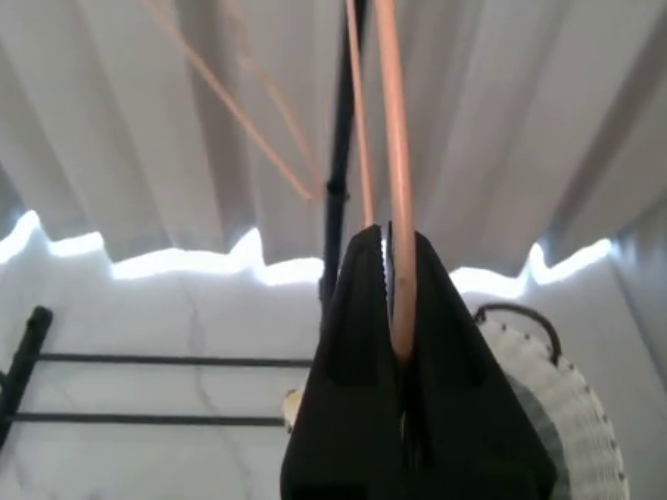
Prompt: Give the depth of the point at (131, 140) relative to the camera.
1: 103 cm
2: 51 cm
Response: 1

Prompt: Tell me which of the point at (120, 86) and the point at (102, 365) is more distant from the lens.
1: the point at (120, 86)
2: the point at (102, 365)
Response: 2

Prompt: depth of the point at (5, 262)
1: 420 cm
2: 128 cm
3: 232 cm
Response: 2

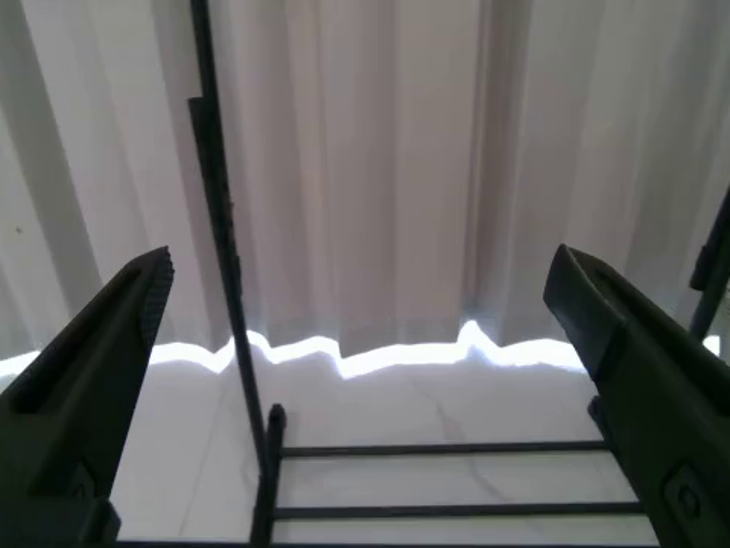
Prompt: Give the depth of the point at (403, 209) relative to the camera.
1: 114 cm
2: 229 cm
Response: 1

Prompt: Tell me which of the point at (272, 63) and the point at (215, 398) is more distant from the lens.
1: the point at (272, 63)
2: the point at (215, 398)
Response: 2

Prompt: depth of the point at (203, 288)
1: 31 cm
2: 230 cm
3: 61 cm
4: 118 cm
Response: 4

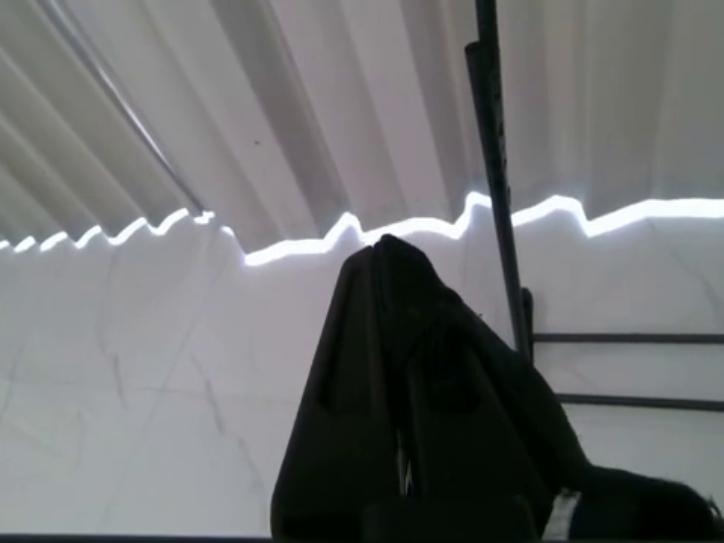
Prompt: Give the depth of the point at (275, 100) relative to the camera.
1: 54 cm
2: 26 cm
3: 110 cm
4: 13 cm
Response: 3

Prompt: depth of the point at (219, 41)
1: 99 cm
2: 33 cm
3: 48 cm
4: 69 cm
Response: 1

